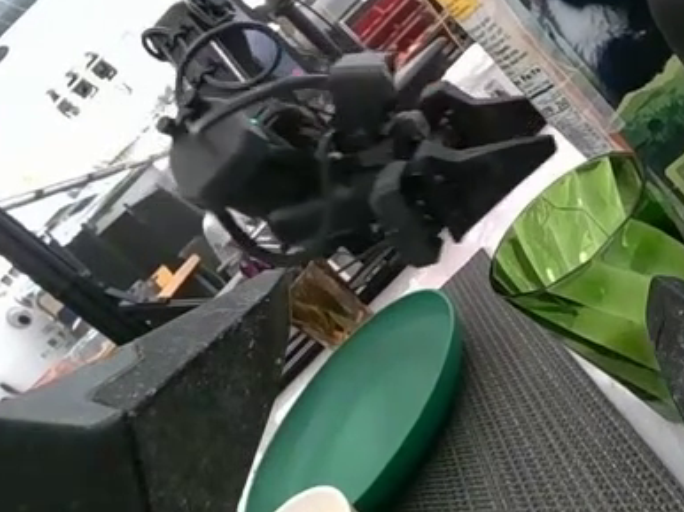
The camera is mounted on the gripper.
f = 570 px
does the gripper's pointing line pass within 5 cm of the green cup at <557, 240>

nope

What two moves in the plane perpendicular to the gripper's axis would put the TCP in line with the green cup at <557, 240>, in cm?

Move the gripper 6.6 cm right and 7.6 cm down.

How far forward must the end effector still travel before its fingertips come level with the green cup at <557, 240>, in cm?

Still 19.3 cm.

